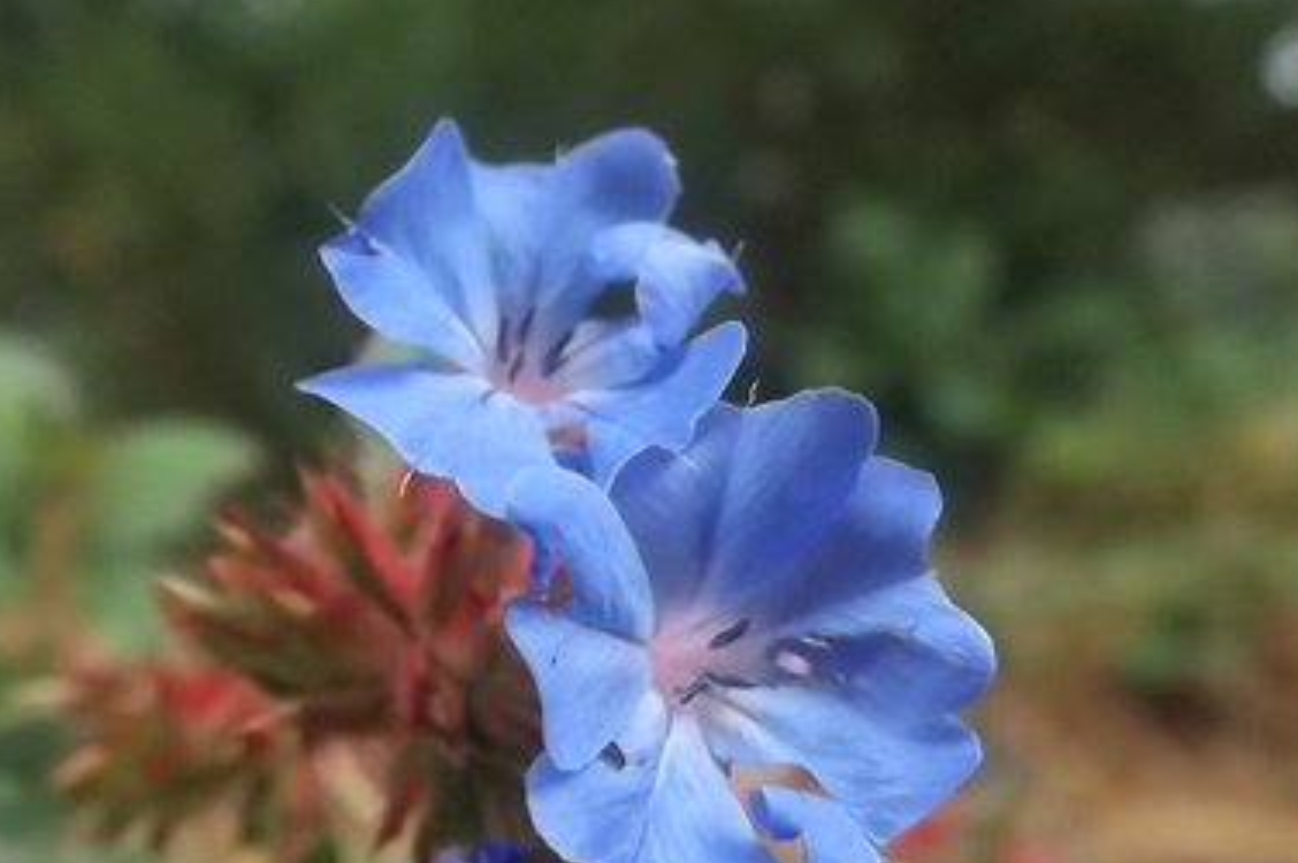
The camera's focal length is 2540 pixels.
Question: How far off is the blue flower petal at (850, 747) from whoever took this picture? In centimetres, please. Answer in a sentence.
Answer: From where the picture was taken, the blue flower petal at (850, 747) is about 11.8 cm away.

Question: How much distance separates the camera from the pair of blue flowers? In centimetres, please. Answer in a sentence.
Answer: The depth of the pair of blue flowers is 11.7 cm.

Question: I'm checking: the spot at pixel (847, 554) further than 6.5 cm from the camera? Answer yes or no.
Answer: yes

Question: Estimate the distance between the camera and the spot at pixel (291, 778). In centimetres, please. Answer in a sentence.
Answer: The spot at pixel (291, 778) lies at roughly 13.2 cm from the camera.

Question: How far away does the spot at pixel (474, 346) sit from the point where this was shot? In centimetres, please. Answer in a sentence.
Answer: The spot at pixel (474, 346) lies at roughly 12.3 cm from the camera.

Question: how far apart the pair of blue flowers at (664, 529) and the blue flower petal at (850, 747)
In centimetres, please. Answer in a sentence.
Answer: The real-world distance between the pair of blue flowers at (664, 529) and the blue flower petal at (850, 747) is approximately 1.3 cm.

